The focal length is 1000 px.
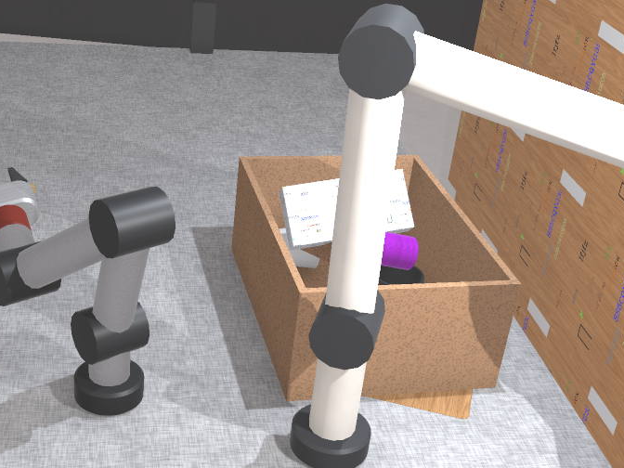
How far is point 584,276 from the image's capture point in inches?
82.31

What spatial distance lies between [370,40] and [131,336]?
491 millimetres

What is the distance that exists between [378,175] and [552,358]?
51.95 inches

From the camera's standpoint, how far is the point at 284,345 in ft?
4.321

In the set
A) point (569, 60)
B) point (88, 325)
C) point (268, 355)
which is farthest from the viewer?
point (569, 60)

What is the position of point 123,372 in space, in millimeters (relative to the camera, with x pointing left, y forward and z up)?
(238, 1246, -175)

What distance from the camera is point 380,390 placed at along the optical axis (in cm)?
134.7

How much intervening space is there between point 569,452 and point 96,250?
0.654 m

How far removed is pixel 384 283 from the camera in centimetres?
141.3

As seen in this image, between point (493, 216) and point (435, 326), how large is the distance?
1.282 metres

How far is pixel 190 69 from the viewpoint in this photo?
7.832 feet

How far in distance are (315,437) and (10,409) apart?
384mm

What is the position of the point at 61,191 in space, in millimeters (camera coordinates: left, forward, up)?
(447, 1763, 75)

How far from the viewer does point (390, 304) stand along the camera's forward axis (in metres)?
1.279

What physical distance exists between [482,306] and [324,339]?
0.937 ft

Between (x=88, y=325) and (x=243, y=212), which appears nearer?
(x=88, y=325)

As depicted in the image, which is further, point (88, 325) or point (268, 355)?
point (268, 355)

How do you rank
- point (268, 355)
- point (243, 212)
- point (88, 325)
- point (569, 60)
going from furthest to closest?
point (569, 60) → point (243, 212) → point (268, 355) → point (88, 325)

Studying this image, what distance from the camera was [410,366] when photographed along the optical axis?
1340mm

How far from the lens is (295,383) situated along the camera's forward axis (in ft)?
4.279

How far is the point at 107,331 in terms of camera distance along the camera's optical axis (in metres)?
1.196

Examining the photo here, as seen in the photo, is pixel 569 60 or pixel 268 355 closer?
pixel 268 355

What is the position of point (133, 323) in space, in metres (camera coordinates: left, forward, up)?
(0.220, 1.218, -0.110)
